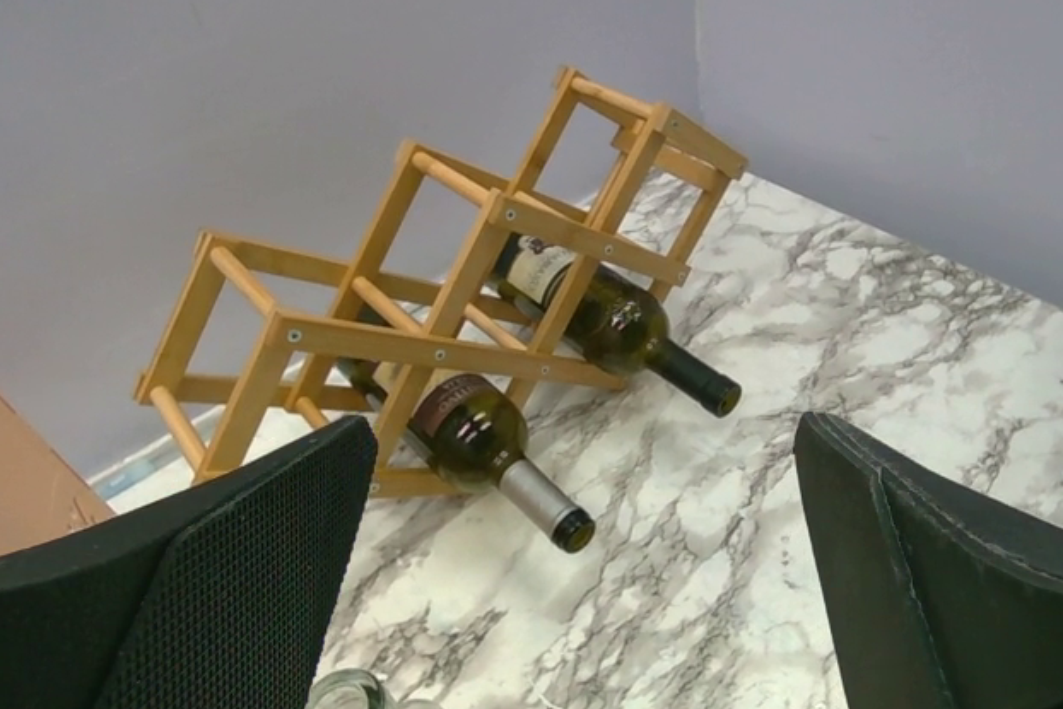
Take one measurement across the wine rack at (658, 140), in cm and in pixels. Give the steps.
Physical size ≈ 46.3 cm
Opposite edges: (169, 434), (741, 173)
Size in the image = sqrt((741 - 169)^2 + (434 - 173)^2) = 629 px
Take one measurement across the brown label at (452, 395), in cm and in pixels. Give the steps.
Physical size ≈ 6.0 cm
Opposite edges: (412, 427), (479, 375)
Size in the image = sqrt((479 - 412)^2 + (427 - 375)^2) = 85 px
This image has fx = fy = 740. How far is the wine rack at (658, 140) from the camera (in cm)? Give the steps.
Depth = focal length * physical size / size in the image = 740 * 46.3 / 629 = 54.5 cm
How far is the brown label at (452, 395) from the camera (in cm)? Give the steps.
Depth = focal length * physical size / size in the image = 740 * 6.0 / 85 = 52.2 cm
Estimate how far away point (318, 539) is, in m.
0.122
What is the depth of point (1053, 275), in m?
0.730
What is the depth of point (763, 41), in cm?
85.0
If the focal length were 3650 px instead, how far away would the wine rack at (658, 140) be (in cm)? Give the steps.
Depth = focal length * physical size / size in the image = 3650 * 46.3 / 629 = 268.7 cm
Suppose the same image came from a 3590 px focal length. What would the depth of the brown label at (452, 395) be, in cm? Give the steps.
Depth = focal length * physical size / size in the image = 3590 * 6.0 / 85 = 253.4 cm
